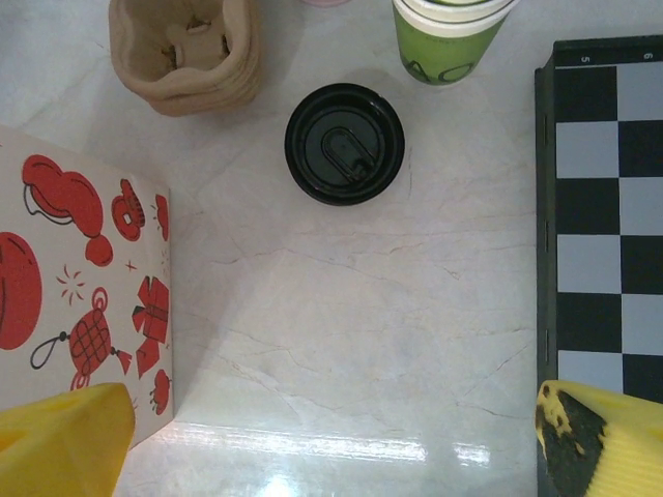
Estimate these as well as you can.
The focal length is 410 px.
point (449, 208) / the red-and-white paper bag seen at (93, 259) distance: 26.1 centimeters
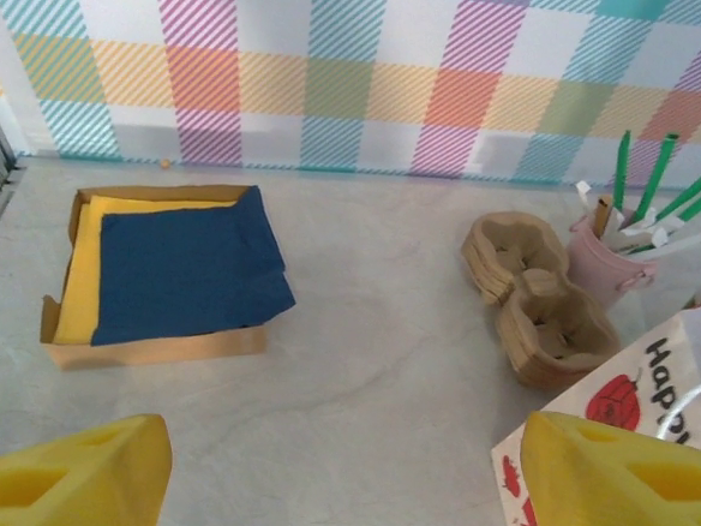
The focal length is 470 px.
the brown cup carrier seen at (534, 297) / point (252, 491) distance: 34.8 centimeters
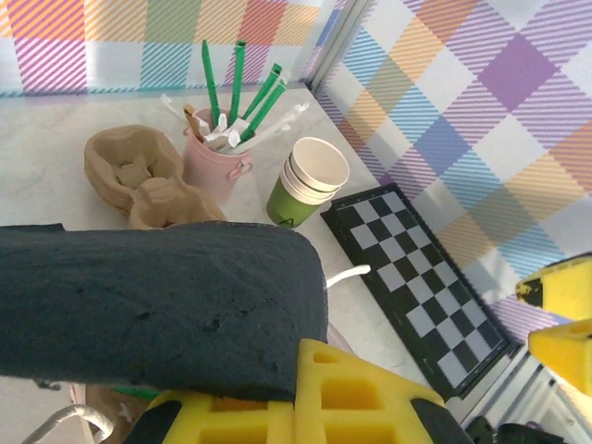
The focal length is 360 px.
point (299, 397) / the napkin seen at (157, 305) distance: 3.2 centimeters
